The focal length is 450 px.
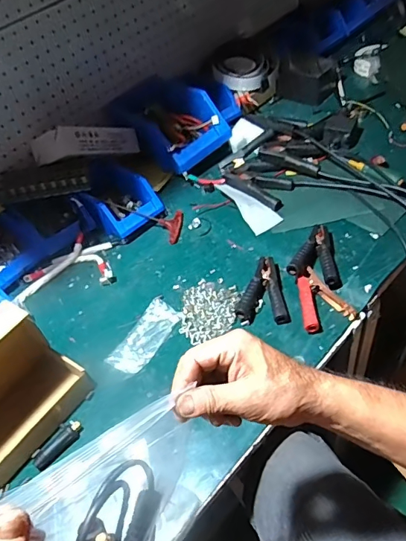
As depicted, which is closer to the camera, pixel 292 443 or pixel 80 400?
pixel 292 443

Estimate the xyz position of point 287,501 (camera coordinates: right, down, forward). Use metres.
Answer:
(0.119, 0.324, 0.579)

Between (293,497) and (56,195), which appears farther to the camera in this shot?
(56,195)

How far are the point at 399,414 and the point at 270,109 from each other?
100.6cm

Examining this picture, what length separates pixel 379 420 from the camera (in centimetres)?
35.1

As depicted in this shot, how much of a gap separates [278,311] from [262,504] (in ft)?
0.996

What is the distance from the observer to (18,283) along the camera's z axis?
34.38 inches

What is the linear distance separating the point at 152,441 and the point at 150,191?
50.5cm

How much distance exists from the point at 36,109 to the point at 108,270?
371mm

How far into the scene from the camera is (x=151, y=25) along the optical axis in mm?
1097

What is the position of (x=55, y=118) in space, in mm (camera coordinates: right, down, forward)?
(-299, -304, 1016)

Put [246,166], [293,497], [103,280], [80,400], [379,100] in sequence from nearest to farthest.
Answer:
[293,497] < [80,400] < [103,280] < [246,166] < [379,100]

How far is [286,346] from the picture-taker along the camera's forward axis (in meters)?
0.701

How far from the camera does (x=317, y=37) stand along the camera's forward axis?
124.7 centimetres

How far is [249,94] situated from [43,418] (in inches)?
34.25

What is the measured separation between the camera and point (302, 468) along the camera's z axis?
1.976ft

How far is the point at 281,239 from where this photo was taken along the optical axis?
2.862 ft

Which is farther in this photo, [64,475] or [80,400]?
[80,400]

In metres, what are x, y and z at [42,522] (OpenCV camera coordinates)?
(-0.213, 0.335, 0.568)

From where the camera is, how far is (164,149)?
100.6cm

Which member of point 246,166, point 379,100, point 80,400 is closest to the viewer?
point 80,400

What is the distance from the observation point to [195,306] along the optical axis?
2.576 feet

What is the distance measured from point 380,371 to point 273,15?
98.1 centimetres
